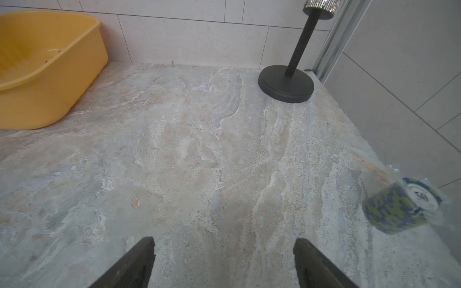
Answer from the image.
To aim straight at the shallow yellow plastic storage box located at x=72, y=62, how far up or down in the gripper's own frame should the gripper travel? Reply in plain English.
The vertical component of the shallow yellow plastic storage box's offset from the gripper axis, in the wrist image, is 92 millimetres up.
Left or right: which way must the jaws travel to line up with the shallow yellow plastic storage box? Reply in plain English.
With the gripper as reference, the shallow yellow plastic storage box sits to the left.
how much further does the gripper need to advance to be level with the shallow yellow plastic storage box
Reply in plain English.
The forward distance from the fingertips along the tool axis to the shallow yellow plastic storage box is 219 millimetres.
